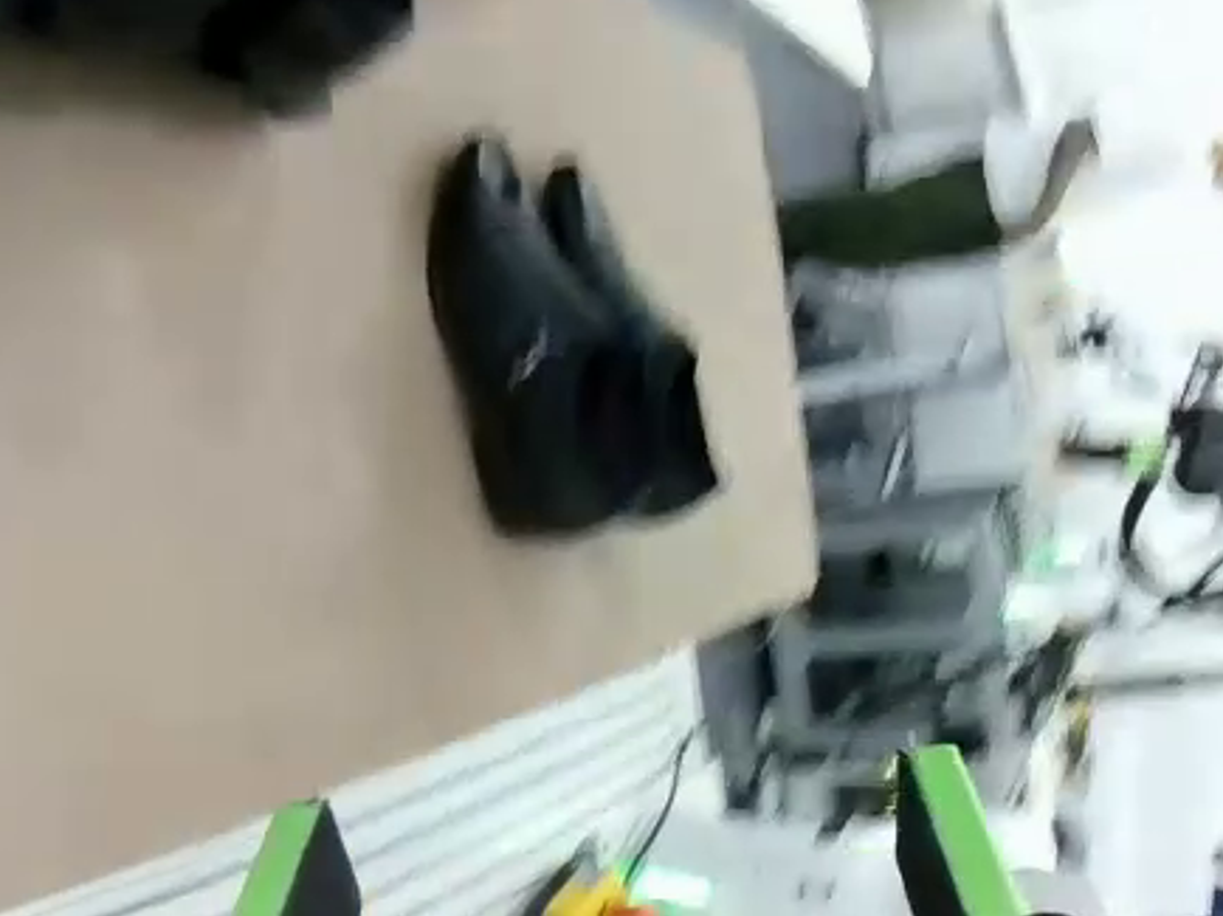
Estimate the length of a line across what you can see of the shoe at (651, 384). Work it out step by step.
True size ≈ 25.5 cm
Opposite edges: (584, 178), (690, 505)
Size in pixels = √((690 − 584)² + (505 − 178)²) = 344 px
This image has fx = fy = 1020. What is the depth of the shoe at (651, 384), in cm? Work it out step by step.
Distance from the camera = focal length × true size / size in pixels = 1020 × 25.5 / 344 = 75.6 cm
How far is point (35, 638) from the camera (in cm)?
40.8
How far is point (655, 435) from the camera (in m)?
0.705
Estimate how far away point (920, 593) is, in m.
2.833
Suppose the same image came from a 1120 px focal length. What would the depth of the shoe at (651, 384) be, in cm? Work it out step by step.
Distance from the camera = focal length × true size / size in pixels = 1120 × 25.5 / 344 = 83.0 cm
